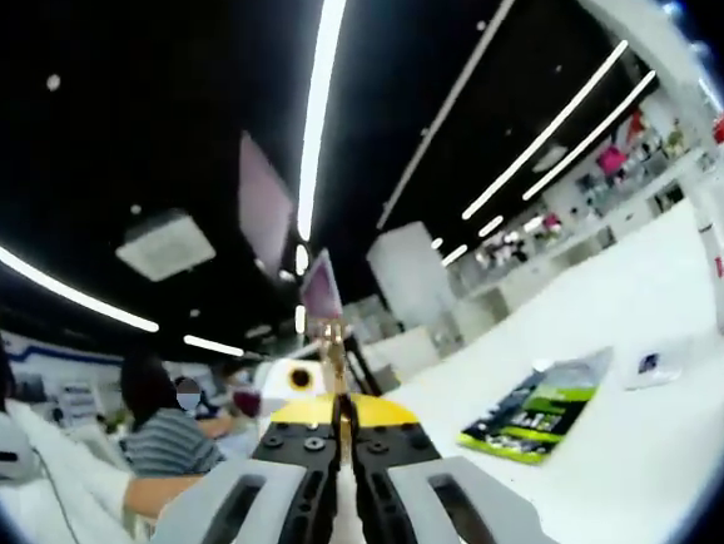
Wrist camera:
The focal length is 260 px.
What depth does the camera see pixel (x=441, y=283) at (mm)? 4054 mm
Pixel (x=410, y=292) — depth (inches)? 160.8 in
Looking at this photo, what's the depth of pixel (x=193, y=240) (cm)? 238.9 cm
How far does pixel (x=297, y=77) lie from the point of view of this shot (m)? 1.597 m
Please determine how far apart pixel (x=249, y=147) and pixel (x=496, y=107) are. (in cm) 329.3 cm
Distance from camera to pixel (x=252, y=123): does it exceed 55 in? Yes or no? yes
